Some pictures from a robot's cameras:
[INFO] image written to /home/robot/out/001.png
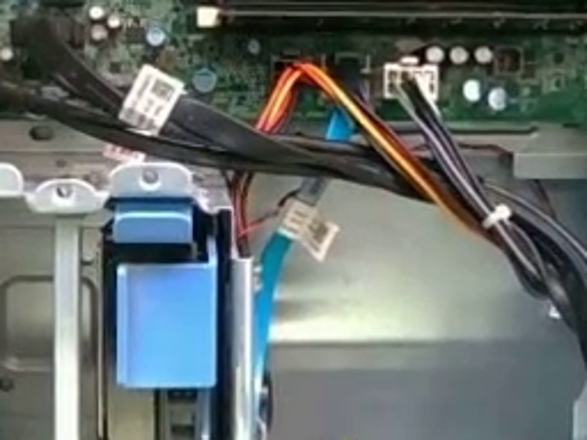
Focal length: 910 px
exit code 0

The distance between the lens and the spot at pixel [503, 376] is 36.9 cm.
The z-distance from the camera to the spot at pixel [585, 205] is 35.7 cm.
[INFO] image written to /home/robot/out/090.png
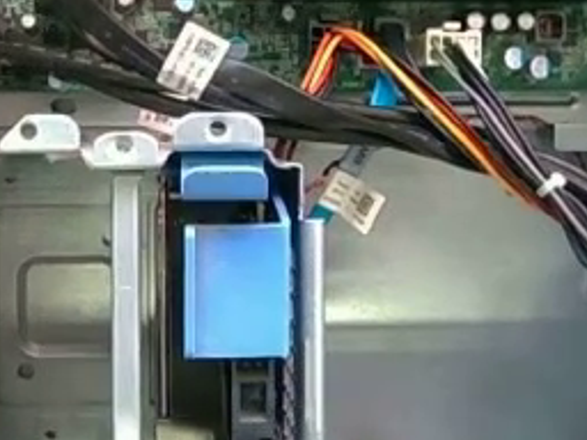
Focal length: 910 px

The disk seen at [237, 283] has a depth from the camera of 17.8 cm.
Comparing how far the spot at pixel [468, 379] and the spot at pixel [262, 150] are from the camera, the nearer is the spot at pixel [262, 150].
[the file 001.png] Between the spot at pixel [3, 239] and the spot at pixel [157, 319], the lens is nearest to the spot at pixel [157, 319].
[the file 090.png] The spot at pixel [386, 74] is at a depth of 28.1 cm.
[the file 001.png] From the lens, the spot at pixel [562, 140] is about 35.4 cm away.
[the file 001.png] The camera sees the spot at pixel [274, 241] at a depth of 30.2 cm.
